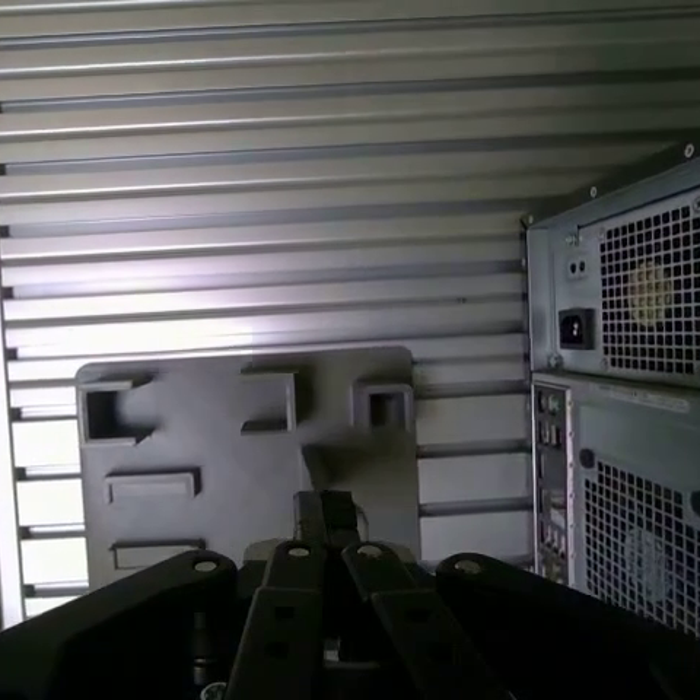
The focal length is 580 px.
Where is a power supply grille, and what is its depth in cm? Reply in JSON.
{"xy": [652, 254], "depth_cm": 26.7}
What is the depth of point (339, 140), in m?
0.368
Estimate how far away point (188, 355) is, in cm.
37.5
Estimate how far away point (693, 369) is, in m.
0.240
